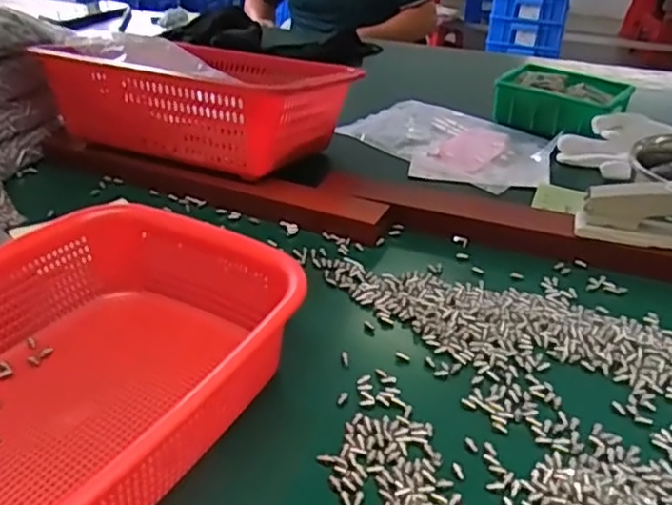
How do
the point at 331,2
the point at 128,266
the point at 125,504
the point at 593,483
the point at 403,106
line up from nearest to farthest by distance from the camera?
the point at 125,504 → the point at 593,483 → the point at 128,266 → the point at 403,106 → the point at 331,2

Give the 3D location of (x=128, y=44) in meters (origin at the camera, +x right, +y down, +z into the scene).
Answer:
(-0.228, -0.228, 0.705)

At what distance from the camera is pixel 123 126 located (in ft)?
2.116

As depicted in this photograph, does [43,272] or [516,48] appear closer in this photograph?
[43,272]

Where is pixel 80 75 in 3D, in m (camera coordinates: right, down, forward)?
(-0.252, -0.174, 0.636)

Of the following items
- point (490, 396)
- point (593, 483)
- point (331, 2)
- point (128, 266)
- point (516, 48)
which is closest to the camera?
point (593, 483)

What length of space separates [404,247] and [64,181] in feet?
1.352

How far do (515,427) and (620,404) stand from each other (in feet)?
0.238

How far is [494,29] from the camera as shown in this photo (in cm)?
253.6

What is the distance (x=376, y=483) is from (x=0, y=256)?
28.3 centimetres

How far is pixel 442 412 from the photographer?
40.7 centimetres

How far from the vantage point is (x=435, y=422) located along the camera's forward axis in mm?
400

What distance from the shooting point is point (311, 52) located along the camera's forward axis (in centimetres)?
103.8

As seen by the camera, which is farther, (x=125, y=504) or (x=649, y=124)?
(x=649, y=124)

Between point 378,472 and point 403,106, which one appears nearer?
point 378,472

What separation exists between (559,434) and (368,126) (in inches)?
18.88

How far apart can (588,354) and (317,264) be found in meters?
0.222

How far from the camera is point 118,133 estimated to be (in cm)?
64.5

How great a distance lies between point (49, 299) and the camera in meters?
0.460

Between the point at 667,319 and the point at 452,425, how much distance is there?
20.4cm

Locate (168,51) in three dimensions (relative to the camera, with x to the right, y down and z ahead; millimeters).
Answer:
(-190, -227, 731)

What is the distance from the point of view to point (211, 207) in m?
0.620

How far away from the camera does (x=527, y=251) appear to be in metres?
0.558
